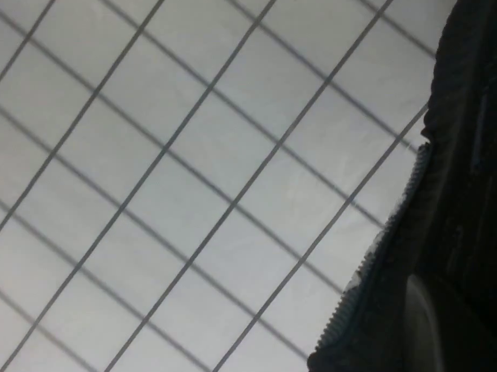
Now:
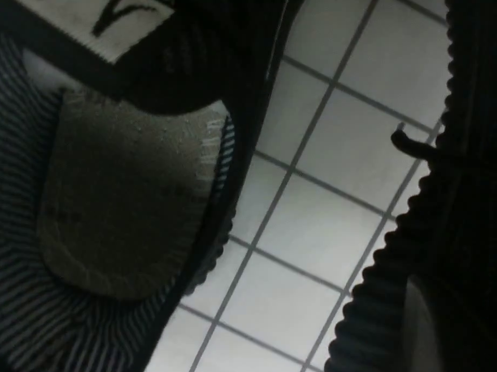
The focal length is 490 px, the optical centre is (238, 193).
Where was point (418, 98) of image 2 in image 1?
out of view
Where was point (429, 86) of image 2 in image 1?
out of view
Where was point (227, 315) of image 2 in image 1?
out of view
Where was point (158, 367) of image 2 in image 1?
out of view
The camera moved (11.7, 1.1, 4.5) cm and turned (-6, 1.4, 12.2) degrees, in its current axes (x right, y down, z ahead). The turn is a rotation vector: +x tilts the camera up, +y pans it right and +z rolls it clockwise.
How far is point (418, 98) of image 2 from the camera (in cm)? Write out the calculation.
Match in image 1: out of view, so can't triangulate
Depth ≈ 21.0 cm
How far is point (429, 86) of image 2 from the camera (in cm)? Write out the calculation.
Match in image 1: out of view, so can't triangulate
Depth ≈ 20.8 cm
